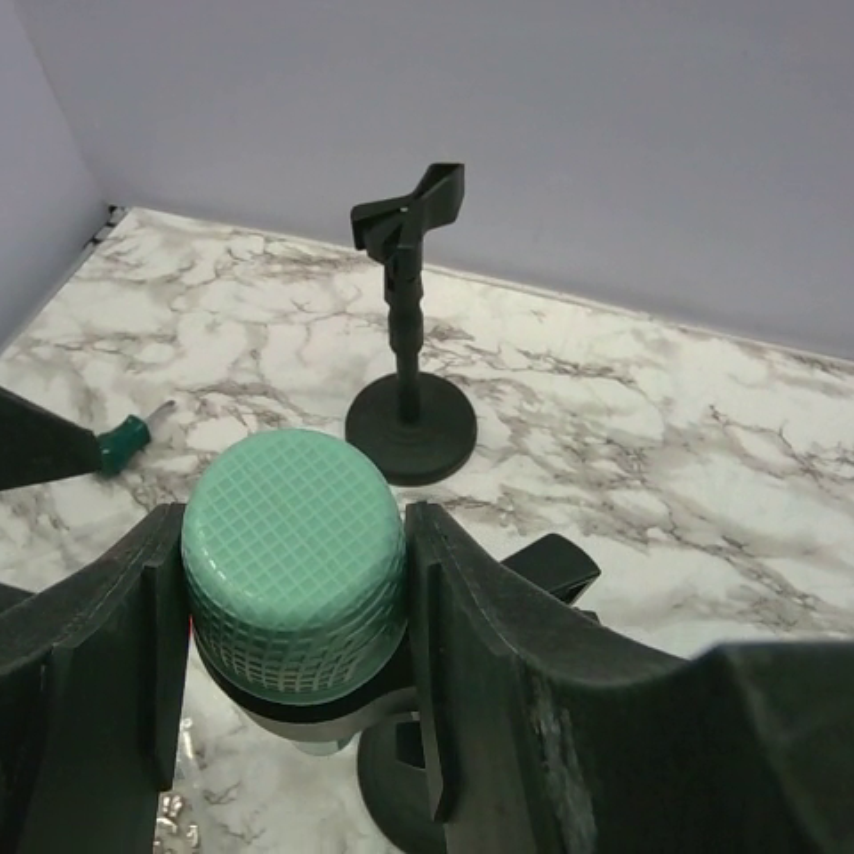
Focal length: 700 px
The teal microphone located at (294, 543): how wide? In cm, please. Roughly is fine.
Around 4 centimeters, I'd say.
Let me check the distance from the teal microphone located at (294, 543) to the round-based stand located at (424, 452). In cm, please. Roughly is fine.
~46 centimeters
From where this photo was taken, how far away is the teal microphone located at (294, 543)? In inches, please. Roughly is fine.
Around 4 inches.
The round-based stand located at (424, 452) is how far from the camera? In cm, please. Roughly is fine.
56 centimeters, roughly.
